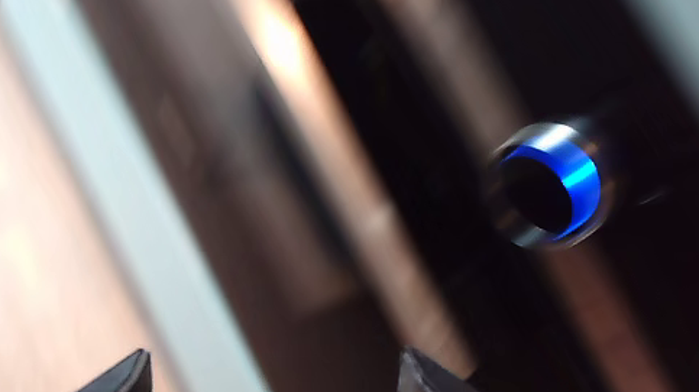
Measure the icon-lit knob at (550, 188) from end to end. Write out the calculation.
Real size ≈ 5.2 cm
Opposite edges: (550, 123), (550, 246)
Size in pixels = 246 − 123 = 123 px
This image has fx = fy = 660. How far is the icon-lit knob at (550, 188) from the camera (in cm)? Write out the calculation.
Depth = focal length × real size / size in pixels = 660 × 5.2 / 123 = 27.9 cm
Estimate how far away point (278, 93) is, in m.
0.351
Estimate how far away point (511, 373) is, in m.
0.333
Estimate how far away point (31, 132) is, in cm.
62.8
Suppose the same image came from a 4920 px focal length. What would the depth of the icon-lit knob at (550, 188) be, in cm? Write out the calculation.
Depth = focal length × real size / size in pixels = 4920 × 5.2 / 123 = 208.0 cm
